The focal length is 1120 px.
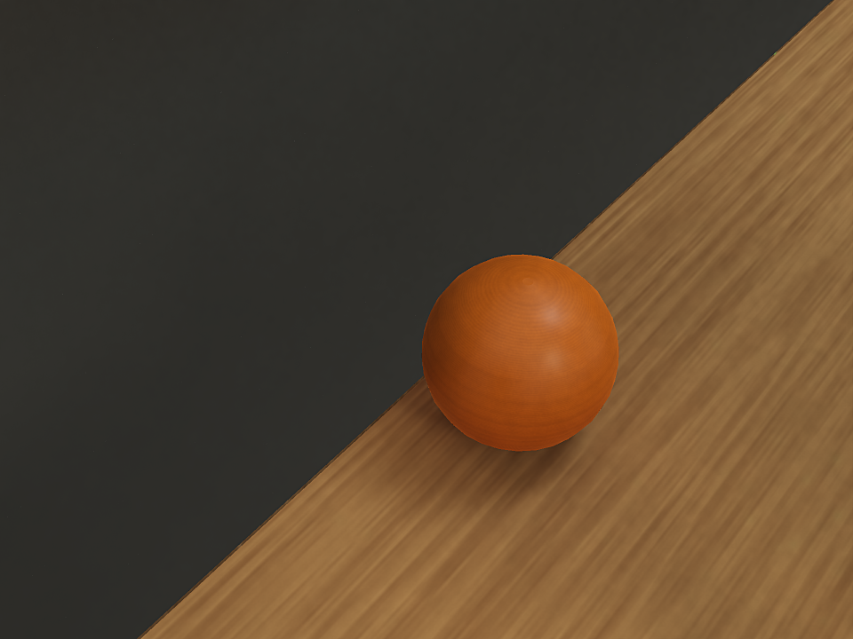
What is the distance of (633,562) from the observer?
364 mm

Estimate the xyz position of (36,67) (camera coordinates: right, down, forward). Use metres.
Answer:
(-0.156, -0.101, 0.449)

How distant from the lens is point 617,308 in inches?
17.57

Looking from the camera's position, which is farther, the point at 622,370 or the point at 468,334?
the point at 622,370

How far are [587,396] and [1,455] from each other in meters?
0.315

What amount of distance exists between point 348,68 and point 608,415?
0.292m

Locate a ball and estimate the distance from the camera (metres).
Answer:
(520, 352), 0.349 metres

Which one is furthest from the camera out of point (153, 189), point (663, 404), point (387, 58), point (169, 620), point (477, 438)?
point (387, 58)

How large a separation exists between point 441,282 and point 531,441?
47.2 centimetres

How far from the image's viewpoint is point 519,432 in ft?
1.183

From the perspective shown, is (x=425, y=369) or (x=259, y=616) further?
(x=425, y=369)

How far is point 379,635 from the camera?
1.128 feet

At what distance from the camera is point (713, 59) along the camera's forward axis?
1081mm

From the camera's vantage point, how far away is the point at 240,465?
723 mm

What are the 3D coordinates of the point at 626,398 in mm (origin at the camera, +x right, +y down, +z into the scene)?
(74, 29, 413)

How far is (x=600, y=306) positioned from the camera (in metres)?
0.367

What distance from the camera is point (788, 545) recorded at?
1.213ft

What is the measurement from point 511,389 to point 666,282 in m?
0.133
